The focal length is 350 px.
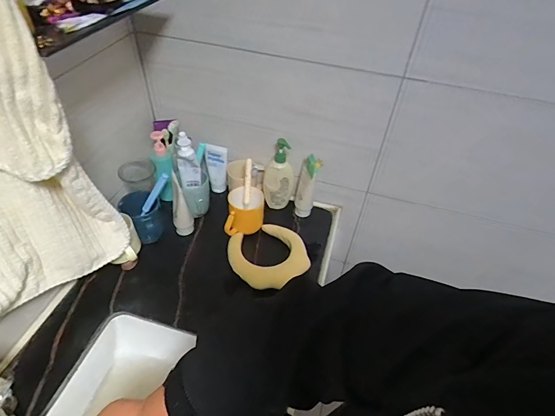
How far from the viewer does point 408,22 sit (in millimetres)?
614

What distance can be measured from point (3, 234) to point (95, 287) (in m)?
0.239

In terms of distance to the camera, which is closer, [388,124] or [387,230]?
[388,124]

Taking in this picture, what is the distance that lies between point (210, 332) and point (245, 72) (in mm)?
556

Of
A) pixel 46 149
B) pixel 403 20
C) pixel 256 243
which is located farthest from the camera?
pixel 256 243

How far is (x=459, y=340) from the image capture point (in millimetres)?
287

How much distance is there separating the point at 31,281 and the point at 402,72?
2.494 ft

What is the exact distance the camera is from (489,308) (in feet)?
0.894

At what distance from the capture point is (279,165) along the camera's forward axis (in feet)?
2.779

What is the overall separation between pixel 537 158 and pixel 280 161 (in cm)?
59.4

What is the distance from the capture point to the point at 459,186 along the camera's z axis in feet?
2.711

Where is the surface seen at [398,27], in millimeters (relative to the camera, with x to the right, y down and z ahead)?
(218, -324, 636)

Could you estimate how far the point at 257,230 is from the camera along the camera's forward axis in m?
0.864

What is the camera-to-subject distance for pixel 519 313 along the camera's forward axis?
0.257 meters

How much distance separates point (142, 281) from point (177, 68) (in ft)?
1.660

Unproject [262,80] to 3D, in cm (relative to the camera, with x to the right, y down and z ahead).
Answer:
(-3.3, -28.4, 78.8)

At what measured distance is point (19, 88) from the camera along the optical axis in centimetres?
40.5

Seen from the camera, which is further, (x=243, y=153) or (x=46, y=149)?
(x=243, y=153)

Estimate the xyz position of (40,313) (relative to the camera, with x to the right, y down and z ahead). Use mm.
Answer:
(-450, 200, 674)

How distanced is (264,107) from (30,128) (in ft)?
1.638

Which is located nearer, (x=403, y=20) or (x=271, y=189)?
(x=403, y=20)

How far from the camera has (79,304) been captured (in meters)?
0.698

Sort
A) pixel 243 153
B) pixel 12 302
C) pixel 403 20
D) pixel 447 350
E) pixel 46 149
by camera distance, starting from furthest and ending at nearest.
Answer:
pixel 243 153 > pixel 403 20 > pixel 12 302 > pixel 46 149 > pixel 447 350
